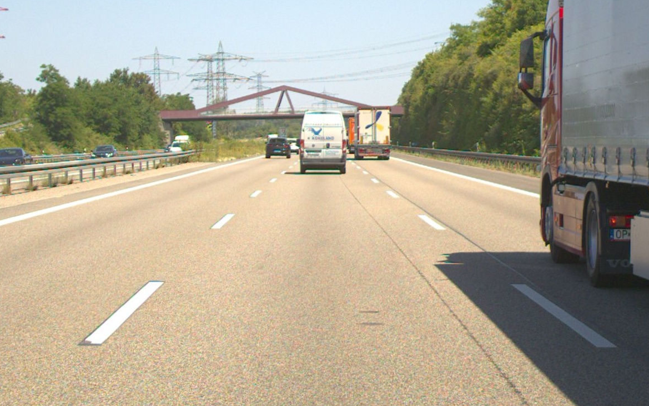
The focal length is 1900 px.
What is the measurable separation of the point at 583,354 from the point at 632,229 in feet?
15.4

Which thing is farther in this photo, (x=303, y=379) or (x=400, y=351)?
(x=400, y=351)

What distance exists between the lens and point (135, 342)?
14.3 meters

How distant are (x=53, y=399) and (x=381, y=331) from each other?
4.43m

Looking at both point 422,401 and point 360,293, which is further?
point 360,293

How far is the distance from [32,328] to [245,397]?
4.31 metres

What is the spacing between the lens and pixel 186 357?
1330 centimetres

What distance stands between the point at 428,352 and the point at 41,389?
3.37m

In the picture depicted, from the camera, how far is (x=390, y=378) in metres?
12.2

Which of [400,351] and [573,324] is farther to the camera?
[573,324]

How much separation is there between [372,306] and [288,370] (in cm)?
482

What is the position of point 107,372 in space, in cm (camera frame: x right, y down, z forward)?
(-142, 110, 1250)

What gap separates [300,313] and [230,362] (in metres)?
3.82

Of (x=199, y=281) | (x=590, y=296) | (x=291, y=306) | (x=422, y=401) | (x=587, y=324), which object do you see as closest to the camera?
(x=422, y=401)

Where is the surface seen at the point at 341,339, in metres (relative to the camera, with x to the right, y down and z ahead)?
(0.13, 1.03, 14.54)

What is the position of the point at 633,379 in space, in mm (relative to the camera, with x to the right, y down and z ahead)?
(2003, 1134, 12362)

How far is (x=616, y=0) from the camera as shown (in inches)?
750

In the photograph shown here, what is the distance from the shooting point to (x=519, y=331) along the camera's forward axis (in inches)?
599

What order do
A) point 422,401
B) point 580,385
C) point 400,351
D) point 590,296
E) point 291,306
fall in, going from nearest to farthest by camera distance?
point 422,401
point 580,385
point 400,351
point 291,306
point 590,296

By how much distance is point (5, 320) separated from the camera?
1572 cm

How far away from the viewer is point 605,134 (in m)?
19.4

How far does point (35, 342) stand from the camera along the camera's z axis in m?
14.2

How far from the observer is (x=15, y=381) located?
12.0 m
